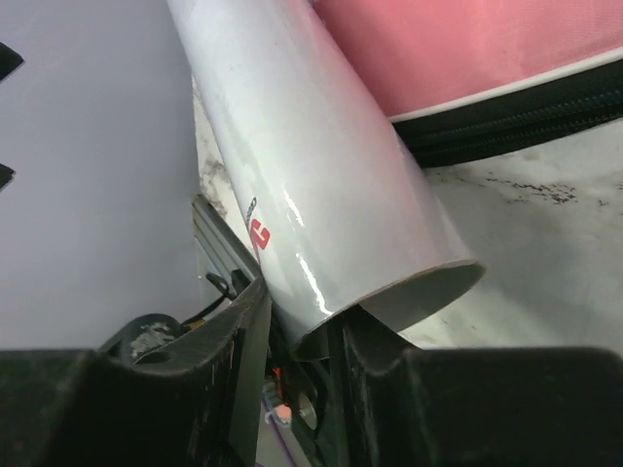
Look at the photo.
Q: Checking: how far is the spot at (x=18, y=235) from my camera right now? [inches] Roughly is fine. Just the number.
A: 19
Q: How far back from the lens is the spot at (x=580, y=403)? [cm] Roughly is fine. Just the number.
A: 3
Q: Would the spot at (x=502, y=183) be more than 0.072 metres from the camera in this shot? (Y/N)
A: Y
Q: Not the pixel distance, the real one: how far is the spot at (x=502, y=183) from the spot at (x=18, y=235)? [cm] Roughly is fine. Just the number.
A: 57
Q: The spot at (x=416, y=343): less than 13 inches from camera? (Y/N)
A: Y
